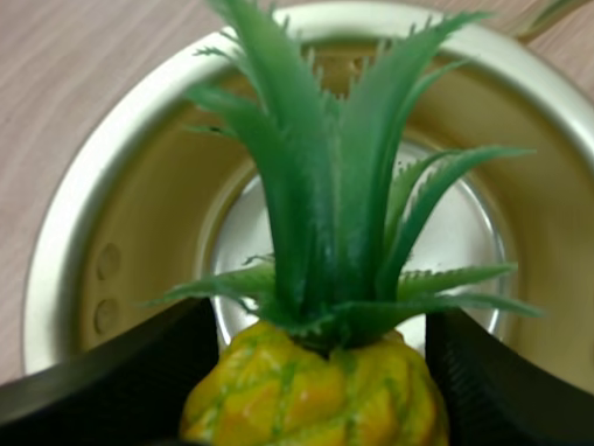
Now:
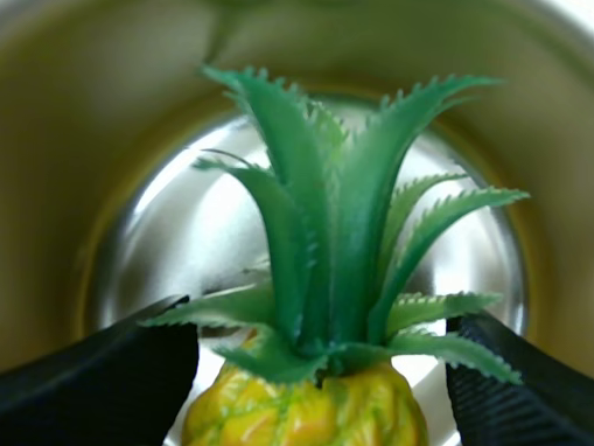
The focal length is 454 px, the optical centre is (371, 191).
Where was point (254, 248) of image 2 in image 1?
hidden
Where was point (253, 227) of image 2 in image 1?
hidden
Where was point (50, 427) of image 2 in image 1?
on the gripper
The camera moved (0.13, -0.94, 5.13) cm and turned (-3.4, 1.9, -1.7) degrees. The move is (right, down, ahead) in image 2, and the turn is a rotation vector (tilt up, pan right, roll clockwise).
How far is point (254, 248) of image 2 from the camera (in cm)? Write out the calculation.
Same point in image 1: hidden, so can't triangulate
Depth by eye ≈ 13.5 cm
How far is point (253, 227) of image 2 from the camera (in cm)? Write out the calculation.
Same point in image 1: hidden, so can't triangulate
Depth by eye ≈ 13.4 cm
